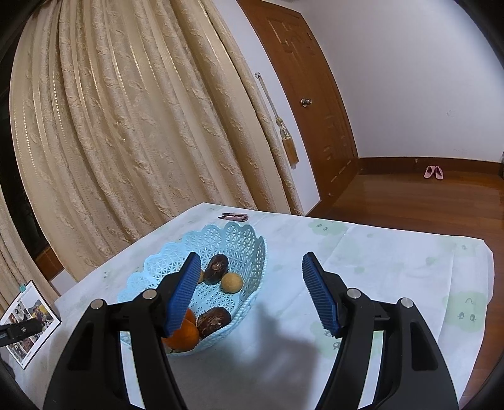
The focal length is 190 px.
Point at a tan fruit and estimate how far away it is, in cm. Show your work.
Pixel: (231, 283)
Opposite edges: (220, 281), (243, 285)
Span in the image = sqrt((243 - 220)^2 + (285 - 281)^2) = 23 px
Actual span: about 2.7 cm
Depth = focal length * actual span / span in the image = 190 * 2.7 / 23 = 22.3 cm
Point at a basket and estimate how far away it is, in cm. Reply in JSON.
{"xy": [239, 243], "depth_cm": 26.1}
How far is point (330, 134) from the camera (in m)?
1.633
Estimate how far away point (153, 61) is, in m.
0.586
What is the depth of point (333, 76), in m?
1.688
